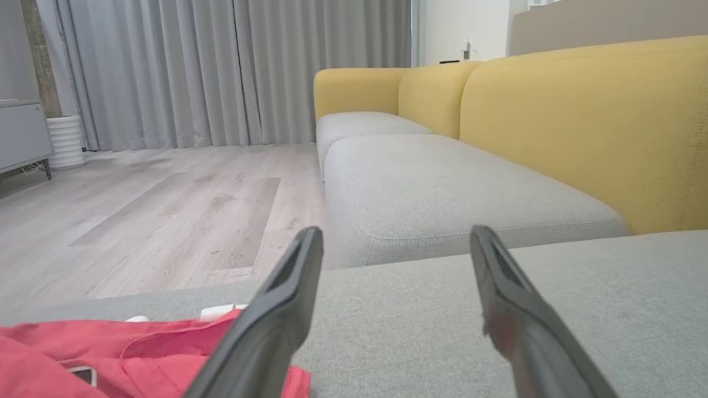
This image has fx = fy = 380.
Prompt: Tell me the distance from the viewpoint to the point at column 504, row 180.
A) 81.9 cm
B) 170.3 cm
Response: A) 81.9 cm

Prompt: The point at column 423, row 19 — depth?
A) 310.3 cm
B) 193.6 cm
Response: A) 310.3 cm

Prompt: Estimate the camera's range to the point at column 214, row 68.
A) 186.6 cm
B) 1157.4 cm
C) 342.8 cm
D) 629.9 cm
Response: C) 342.8 cm

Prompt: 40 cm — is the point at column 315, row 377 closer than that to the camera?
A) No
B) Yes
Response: B) Yes

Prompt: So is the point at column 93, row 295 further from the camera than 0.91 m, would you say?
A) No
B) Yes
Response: B) Yes

